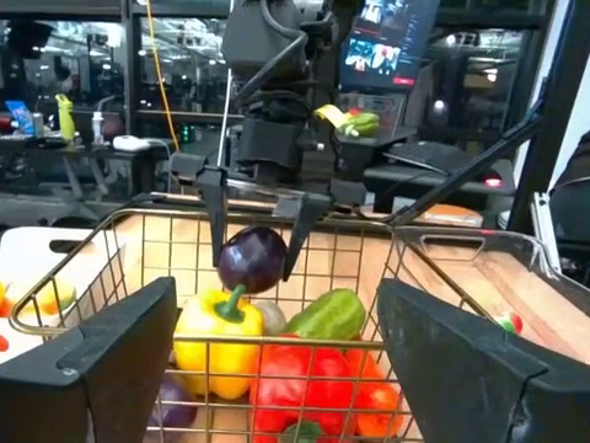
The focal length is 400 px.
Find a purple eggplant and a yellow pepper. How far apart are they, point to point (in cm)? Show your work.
Purple eggplant: pixel (253, 256), depth: about 34.4 cm
Yellow pepper: pixel (218, 314), depth: about 31.8 cm
Gap across the image: about 5.3 cm
Depth gap = 34.4 - 31.8 = 2.6 cm
Total distance = sqrt(gap across the image^2 + depth gap^2) = sqrt(5.3^2 + 2.6^2) = 5.9 cm
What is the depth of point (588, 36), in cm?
61.0
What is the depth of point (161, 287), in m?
0.095
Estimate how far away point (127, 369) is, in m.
0.071
